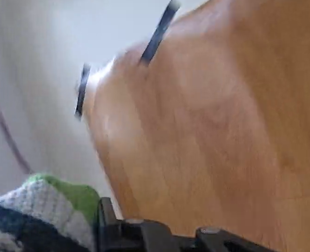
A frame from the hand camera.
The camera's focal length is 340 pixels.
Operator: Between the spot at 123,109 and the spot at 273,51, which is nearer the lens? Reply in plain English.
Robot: The spot at 273,51 sits closer.
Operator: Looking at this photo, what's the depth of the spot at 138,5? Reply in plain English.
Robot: Somewhere near 53.4 centimeters.
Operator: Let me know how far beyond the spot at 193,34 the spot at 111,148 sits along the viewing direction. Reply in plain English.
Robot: Roughly 12.5 centimeters farther from the camera.
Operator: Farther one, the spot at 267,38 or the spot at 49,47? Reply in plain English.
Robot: Farther: the spot at 49,47
